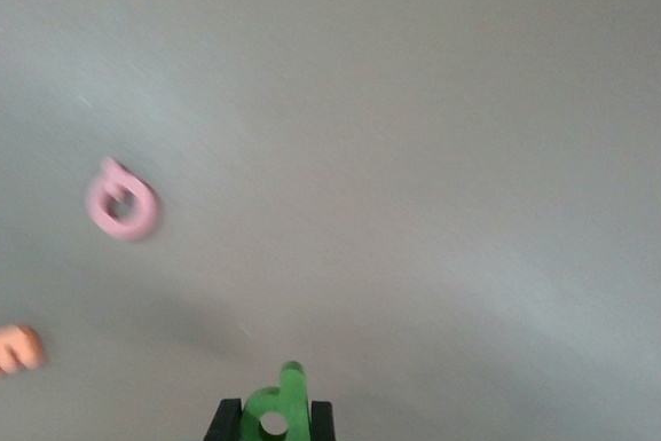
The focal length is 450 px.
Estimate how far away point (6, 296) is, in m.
0.242
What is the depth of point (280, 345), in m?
0.245
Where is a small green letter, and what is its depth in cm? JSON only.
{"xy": [284, 399], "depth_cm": 15.2}
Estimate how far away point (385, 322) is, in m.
0.243
